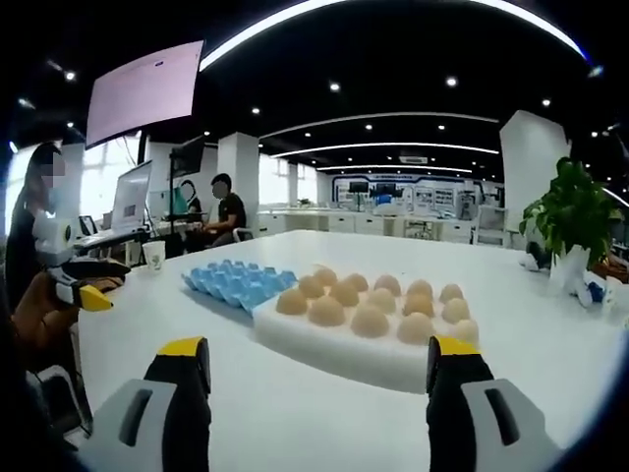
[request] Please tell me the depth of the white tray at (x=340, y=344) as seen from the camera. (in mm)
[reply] roughly 202 millimetres
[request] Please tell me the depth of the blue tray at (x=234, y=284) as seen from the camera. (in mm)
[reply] roughly 326 millimetres
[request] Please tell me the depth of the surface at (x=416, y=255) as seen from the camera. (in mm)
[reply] roughly 632 millimetres
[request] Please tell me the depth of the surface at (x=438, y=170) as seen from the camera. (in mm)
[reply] roughly 4849 millimetres
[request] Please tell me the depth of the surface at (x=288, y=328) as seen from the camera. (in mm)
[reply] roughly 231 millimetres
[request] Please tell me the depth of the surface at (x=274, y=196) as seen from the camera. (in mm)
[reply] roughly 5249 millimetres
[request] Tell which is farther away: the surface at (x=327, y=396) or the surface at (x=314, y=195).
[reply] the surface at (x=314, y=195)
